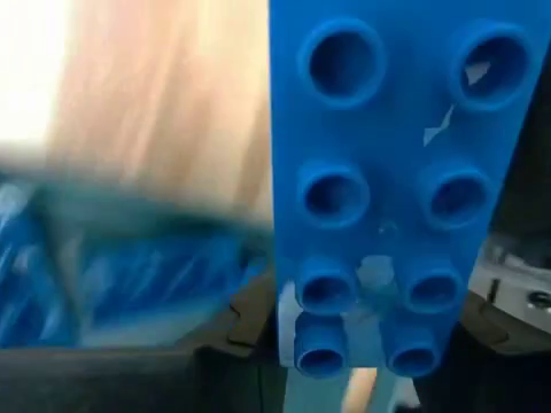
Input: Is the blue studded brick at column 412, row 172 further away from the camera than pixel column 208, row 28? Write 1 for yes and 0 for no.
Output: 0
